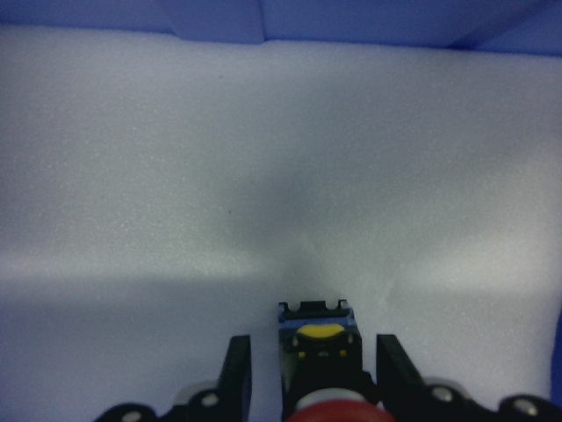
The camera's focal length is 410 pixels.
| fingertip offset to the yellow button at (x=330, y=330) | Right by 0.2 inches, then up by 0.7 inches, then back by 0.7 inches. |
